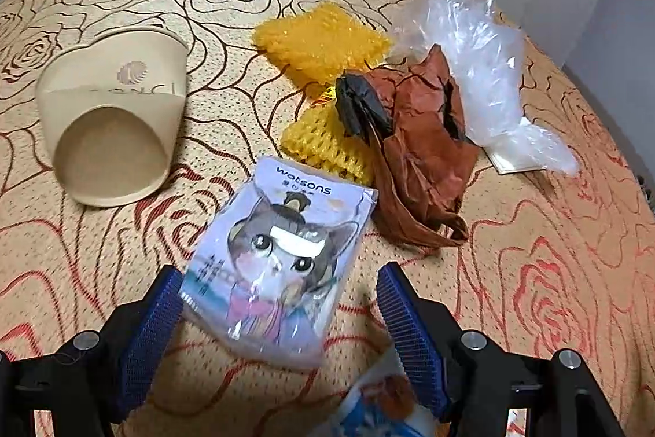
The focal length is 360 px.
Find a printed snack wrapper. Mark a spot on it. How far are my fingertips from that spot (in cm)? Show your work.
Where the fingertips would meet: pixel (280, 274), depth ≈ 13.1 cm
Printed snack wrapper: pixel (265, 273), depth ≈ 11.6 cm
Forward = object depth − fingertip depth = 11.6 − 13.1 = -1.5 cm
Right of the fingertips ≈ -0.5 cm
Down from the fingertips ≈ -0.4 cm
Straight-line distance = √(forward² + right² + down²) = √((-1.5)² + (-0.5)² + (-0.4)²) = 1.6 cm
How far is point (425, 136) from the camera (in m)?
0.122
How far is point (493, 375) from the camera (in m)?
0.060
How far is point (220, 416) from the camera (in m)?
0.104
